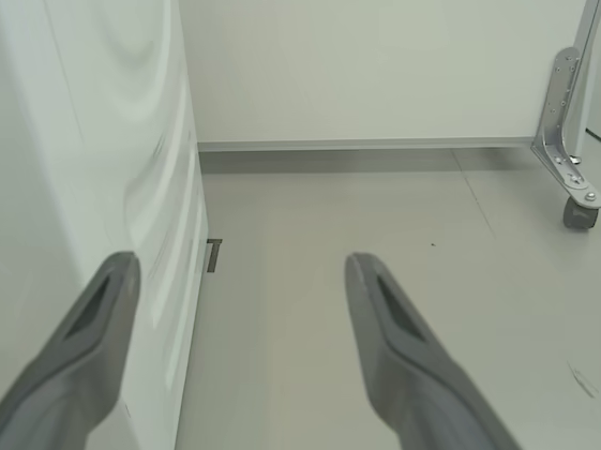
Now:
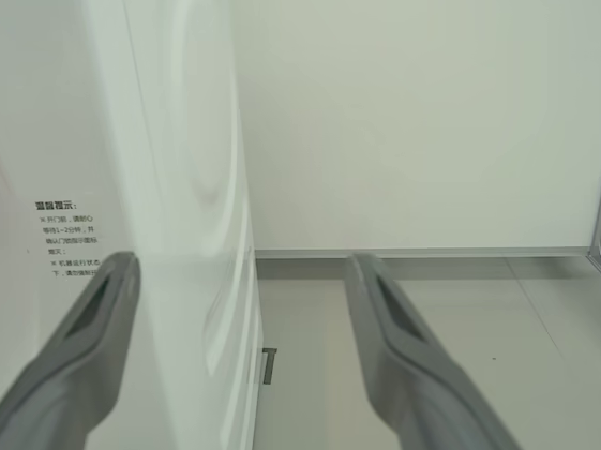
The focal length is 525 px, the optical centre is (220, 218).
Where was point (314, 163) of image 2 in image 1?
[262, 48]
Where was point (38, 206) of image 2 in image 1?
out of view
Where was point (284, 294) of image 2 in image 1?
[229, 187]
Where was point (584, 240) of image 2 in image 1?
[529, 130]
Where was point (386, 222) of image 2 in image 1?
[335, 112]
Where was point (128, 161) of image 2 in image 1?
out of view
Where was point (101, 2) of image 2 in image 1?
out of view
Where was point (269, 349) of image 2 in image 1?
[214, 240]
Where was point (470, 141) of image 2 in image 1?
[422, 25]
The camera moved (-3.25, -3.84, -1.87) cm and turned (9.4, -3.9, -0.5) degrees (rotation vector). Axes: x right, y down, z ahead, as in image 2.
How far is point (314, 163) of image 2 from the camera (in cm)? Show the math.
In image 1: (262, 48)
Lens distortion: small
With the camera's turn undone = (262, 48) rotated by (-9.4, 3.9, 0.5) degrees = (297, 139)
Shift in y = 139 - 163 = -24 px
Pixels from centre = 139 - 218 = -79 px
Depth = (focal length × move down - pixels from centre × move ahead) / shift = (525 × (-3.84) - (-79) × (-1.87)) / (-24) = (-2016 - 147.73) / (-24) = -2163.73 / (-24) = 90.2 cm
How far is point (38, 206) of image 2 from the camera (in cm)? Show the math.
In image 1: out of view, so can't triangulate
Estimated depth ≈ 26.7 cm
